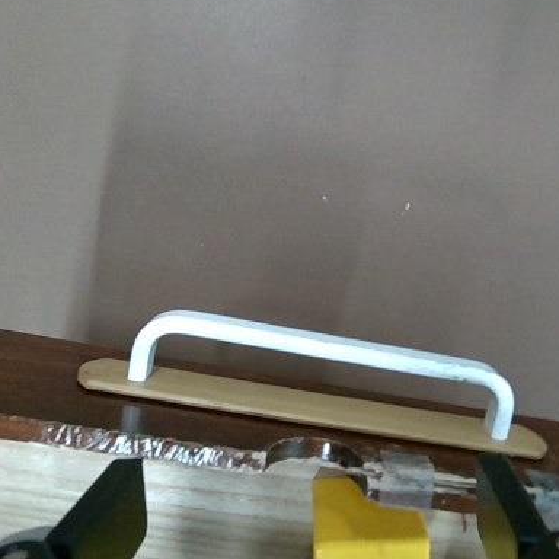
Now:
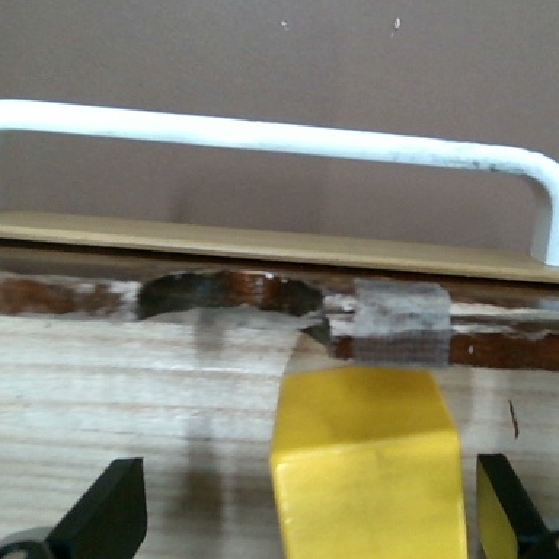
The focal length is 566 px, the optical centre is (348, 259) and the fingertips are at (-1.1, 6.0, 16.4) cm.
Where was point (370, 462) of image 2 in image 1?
[375, 553]
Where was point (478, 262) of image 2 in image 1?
[450, 434]
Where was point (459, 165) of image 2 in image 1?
[445, 377]
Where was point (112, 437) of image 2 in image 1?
[190, 511]
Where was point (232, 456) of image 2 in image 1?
[271, 530]
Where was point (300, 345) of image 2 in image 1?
[336, 473]
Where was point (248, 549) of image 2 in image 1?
out of view
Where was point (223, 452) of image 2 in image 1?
[265, 526]
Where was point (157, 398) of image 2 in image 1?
[226, 487]
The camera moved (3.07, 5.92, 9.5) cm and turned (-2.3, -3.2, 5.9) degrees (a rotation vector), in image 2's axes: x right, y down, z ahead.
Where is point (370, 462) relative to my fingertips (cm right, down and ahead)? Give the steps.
In image 1: (375, 553)
Lens distortion: small
With the camera's turn undone = (375, 553) rotated by (2.3, 3.2, -5.9) degrees = (434, 520)
Disparity in x = 434 − 370 = 64 px
Pixels from centre = 434 − 348 = 86 px
Depth = (focal length × move right − pixels from centre × move ahead) ÷ disparity = (566 × 3.07 − 86 × 9.5) ÷ 64 = (1737.62 − 817) ÷ 64 = 920.62 ÷ 64 = 14.4 cm
Right of the camera = (x − centre x) × depth ÷ focal length = (370 − 348) × 14.4 ÷ 566 = 0.6 cm
Down from the camera = (y − centre y) × depth ÷ focal length = (462 − 259) × 14.4 ÷ 566 = 5.2 cm
From the fingertips = (right, down, depth) − fingertips = (0.6, 5.2, 14.4) − (-1.1, 6.0, 16.4) = (1.7, -0.8, -2.0) cm
If I closed now, would that point be between the fingertips? yes
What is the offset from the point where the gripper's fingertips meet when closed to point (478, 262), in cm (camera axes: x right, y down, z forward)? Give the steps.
In image 1: (450, 434)
Lens distortion: small
With the camera's turn undone = (450, 434) rotated by (2.3, 3.2, -5.9) degrees = (498, 398)
Disparity in y = 398 − 262 = 136 px
Pixels from centre = 398 − 259 = 139 px
Depth = (focal length × move down − pixels from centre × move ahead) ÷ disparity = (566 × 5.92 − 139 × 9.5) ÷ 136 = (3350.72 − 1320.5) ÷ 136 = 2030.22 ÷ 136 = 14.9 cm
Right of the camera = (x − centre x) × depth ÷ focal length = (478 − 348) × 14.9 ÷ 566 = 3.4 cm
Down from the camera = (y − centre y) × depth ÷ focal length = (262 − 259) × 14.9 ÷ 566 = 0.1 cm
From the fingertips = (right, down, depth) − fingertips = (3.4, 0.1, 14.9) − (-1.1, 6.0, 16.4) = (4.5, -5.9, -1.5) cm
If I closed now, would that point be between the fingertips? no
